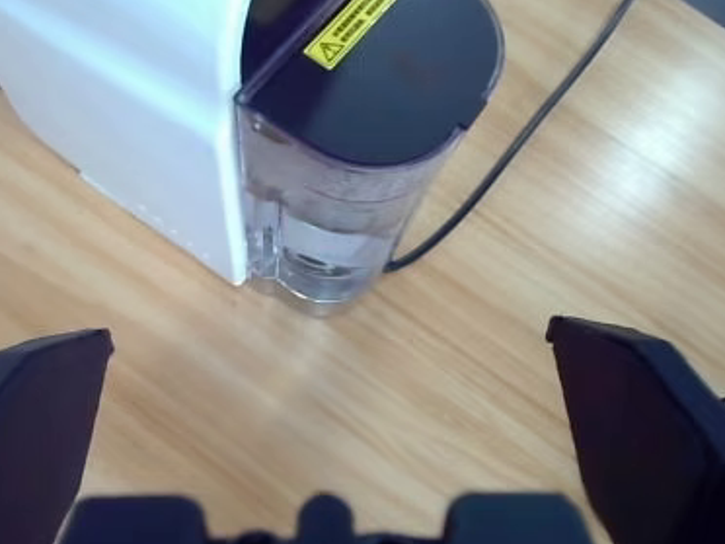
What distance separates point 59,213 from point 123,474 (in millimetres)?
168

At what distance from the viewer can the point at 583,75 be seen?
471mm

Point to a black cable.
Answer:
(536, 116)

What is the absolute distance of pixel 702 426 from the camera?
8.1 centimetres

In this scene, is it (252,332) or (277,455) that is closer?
(277,455)

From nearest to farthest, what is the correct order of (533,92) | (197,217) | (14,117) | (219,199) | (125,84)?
(125,84)
(219,199)
(197,217)
(14,117)
(533,92)

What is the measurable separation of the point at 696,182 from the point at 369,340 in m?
0.275

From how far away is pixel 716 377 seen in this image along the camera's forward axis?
1.269ft

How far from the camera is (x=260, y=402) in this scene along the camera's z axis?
33.2cm

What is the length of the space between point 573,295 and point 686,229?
10.5 centimetres

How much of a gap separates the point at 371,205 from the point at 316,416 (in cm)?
15.3

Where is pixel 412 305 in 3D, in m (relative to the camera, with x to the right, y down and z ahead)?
(0.032, 0.021, 0.373)

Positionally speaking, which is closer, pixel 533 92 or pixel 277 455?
pixel 277 455

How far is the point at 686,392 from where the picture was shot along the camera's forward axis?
88mm

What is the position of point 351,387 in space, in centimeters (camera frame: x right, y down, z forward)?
(-0.6, 6.9, 34.5)

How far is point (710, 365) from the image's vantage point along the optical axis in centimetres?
38.9

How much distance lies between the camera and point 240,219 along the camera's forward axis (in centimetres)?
28.7

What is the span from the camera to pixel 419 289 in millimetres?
379
